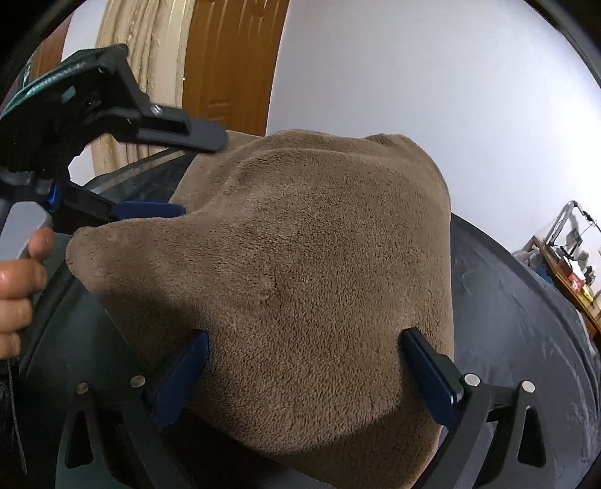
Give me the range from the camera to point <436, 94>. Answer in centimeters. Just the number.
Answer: 94.4
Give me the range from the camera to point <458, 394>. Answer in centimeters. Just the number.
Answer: 6.0
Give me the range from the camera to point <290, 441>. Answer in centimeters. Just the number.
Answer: 8.3
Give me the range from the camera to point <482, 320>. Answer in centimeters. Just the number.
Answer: 23.0
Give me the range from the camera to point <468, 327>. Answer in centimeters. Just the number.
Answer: 22.1
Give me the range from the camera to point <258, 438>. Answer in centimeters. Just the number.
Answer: 8.4
